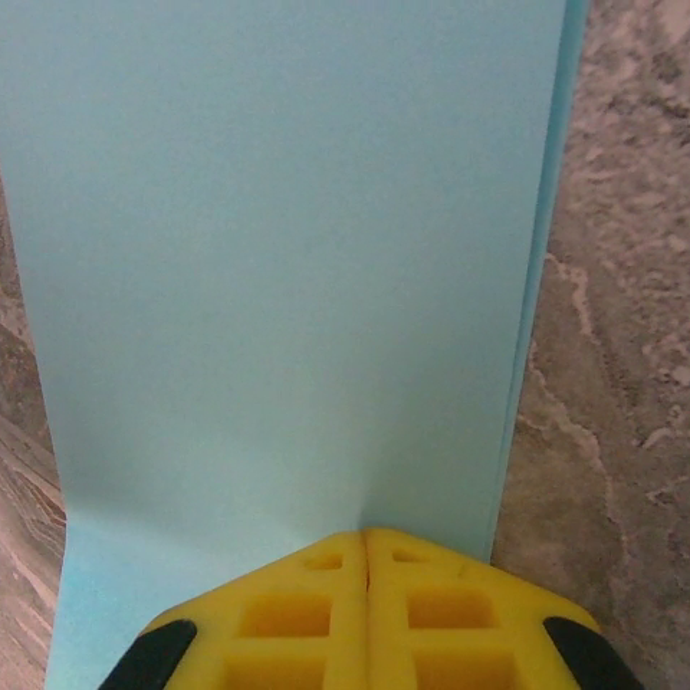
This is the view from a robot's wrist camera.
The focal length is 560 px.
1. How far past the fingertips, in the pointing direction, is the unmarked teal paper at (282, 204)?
1.3 cm more.
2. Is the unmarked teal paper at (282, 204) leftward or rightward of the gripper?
From what I can see, left.
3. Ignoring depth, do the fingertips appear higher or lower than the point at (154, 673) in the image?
The fingertips are higher in the image.
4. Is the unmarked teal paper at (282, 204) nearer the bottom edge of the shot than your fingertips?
No.
